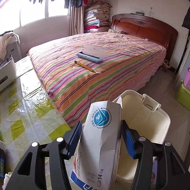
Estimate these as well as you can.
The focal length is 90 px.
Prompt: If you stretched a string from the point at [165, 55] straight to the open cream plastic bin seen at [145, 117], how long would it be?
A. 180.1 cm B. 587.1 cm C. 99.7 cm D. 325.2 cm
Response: A

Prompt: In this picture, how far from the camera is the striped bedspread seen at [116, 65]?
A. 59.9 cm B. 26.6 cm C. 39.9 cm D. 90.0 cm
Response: C

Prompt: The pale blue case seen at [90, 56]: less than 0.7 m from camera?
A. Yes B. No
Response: A

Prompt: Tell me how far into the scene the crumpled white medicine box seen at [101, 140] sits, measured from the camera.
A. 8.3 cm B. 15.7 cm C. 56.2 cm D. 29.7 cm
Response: A

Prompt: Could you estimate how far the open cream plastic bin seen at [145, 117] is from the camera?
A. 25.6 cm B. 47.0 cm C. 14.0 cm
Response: A

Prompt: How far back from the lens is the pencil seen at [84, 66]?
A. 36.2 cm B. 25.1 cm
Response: A

